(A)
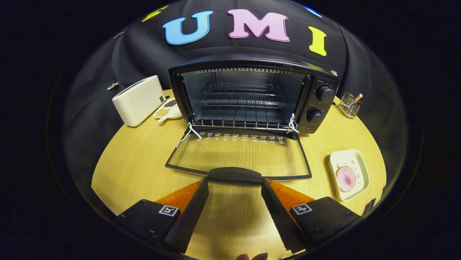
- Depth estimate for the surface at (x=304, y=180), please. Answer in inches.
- About 6.3 in
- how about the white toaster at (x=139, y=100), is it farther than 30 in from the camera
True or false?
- False
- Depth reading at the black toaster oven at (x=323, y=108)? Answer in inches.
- About 6.5 in
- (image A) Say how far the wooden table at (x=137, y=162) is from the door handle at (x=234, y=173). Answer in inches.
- About 9.9 in
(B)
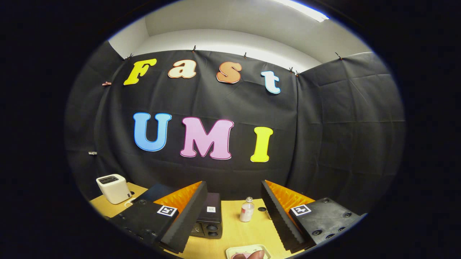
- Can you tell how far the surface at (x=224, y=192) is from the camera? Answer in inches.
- About 30.5 in
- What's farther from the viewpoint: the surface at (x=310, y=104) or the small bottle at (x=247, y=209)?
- The surface at (x=310, y=104)
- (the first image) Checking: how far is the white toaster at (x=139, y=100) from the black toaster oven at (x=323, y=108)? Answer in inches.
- About 20.9 in
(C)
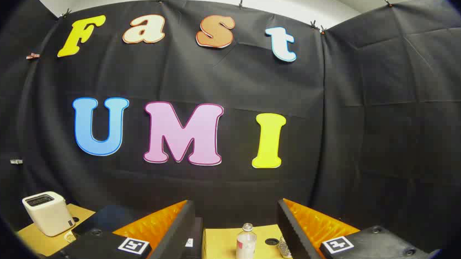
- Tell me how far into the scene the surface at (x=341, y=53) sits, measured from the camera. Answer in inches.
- About 32.8 in
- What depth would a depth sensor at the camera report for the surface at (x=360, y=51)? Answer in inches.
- About 27.8 in
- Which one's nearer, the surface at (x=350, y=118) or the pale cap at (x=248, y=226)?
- The pale cap at (x=248, y=226)
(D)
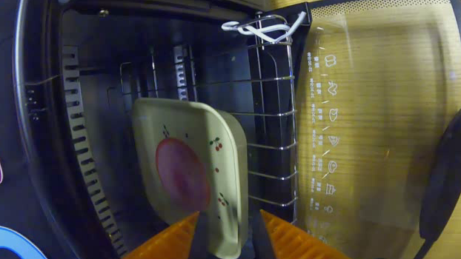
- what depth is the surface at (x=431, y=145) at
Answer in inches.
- About 5.9 in
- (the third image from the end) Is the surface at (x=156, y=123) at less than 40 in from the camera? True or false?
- True
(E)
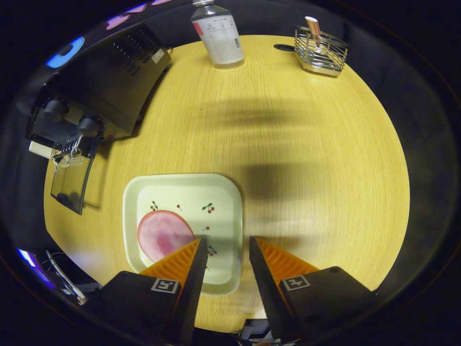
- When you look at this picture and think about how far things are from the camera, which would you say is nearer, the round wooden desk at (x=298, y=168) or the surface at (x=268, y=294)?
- The surface at (x=268, y=294)
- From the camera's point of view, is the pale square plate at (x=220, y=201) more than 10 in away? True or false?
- False
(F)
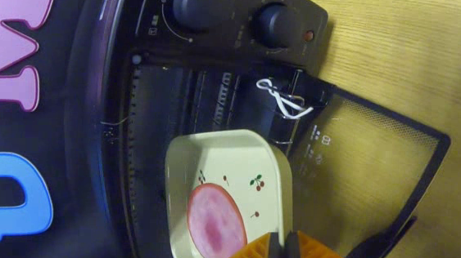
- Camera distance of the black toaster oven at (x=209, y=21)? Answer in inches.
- About 5.7 in
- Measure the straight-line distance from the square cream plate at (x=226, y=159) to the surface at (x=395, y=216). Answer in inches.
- About 6.6 in
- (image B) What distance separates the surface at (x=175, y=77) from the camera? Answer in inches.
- About 29.5 in
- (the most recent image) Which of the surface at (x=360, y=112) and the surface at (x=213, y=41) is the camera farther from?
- The surface at (x=360, y=112)
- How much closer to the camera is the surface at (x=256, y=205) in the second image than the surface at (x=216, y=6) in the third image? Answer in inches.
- 7.3 in
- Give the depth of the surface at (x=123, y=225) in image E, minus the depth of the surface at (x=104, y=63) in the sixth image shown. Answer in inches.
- 1.2 in
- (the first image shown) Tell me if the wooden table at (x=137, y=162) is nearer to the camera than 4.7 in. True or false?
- False
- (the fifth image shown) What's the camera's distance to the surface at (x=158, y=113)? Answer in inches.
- About 8.6 in
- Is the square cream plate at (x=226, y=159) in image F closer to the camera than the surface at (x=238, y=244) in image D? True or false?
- False
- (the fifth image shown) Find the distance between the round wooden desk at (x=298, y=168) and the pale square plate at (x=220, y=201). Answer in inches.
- About 3.5 in
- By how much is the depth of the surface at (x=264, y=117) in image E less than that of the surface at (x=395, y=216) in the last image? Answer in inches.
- 1.1 in
